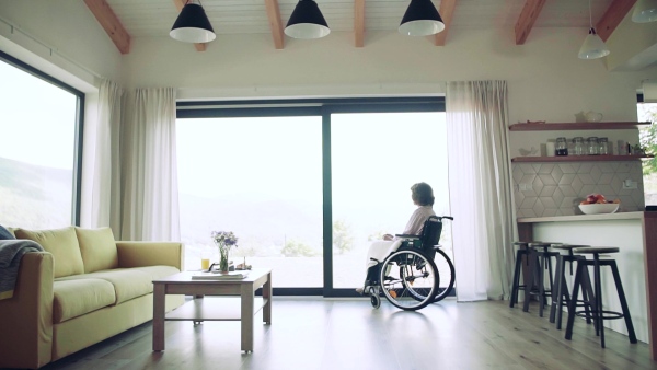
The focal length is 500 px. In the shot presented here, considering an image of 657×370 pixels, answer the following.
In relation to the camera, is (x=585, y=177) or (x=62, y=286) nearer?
(x=62, y=286)

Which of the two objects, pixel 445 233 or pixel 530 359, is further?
pixel 445 233

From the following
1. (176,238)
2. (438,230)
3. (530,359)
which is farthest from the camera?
(176,238)

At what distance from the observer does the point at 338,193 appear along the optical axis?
559 centimetres

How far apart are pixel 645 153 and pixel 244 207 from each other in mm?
4400

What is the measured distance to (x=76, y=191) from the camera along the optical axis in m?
5.16

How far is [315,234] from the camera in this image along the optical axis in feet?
18.6

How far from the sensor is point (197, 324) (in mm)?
3986

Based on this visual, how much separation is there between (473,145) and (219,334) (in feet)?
10.7

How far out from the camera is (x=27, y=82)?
444 centimetres

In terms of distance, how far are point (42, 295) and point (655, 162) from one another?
6.02 m

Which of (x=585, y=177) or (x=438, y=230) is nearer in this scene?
(x=438, y=230)

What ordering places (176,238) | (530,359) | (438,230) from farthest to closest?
(176,238) → (438,230) → (530,359)

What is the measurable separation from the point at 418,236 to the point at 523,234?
143cm

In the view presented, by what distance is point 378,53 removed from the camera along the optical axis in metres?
5.52

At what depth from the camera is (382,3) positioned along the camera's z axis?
517cm

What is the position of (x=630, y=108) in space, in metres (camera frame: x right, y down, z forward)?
(3.26, -0.82, 5.38)

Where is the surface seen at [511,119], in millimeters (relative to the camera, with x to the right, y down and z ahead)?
(1998, -710, 5414)

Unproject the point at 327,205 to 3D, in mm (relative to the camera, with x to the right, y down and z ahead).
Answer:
(-6, 222, 5449)

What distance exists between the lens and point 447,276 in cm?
552

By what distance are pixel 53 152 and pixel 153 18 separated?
1791mm

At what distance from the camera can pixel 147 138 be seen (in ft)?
18.0

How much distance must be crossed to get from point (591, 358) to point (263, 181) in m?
3.89
